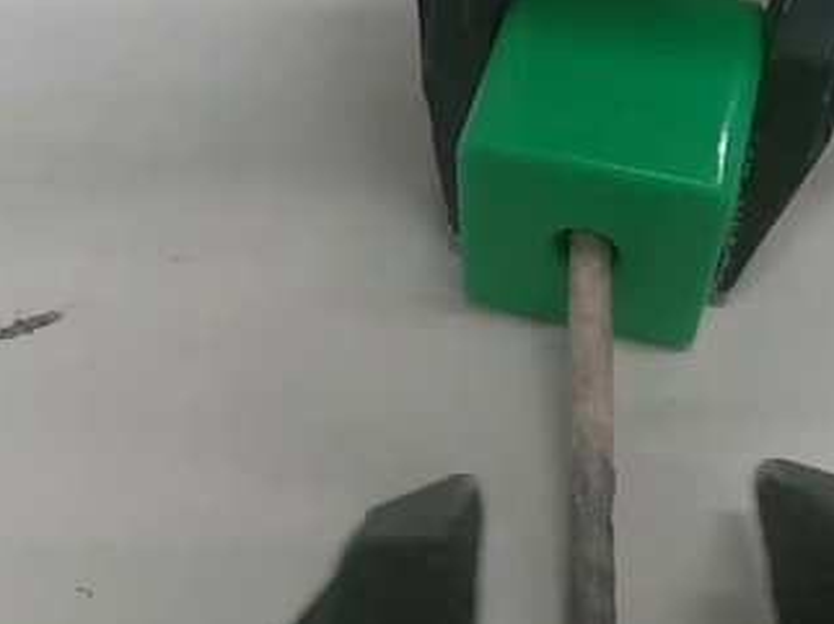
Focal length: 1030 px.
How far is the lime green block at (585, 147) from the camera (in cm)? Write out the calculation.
Physical size ~ 2.7 cm
Opposite edges: (470, 122), (739, 181)
Size in the image = sqrt((739 - 470)**2 + (181 - 122)**2) = 275 px
Distance = focal length * physical size / size in the image = 1030 * 2.7 / 275 = 10.1 cm
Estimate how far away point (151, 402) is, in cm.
11.4
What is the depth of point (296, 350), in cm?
11.8
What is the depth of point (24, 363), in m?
0.117
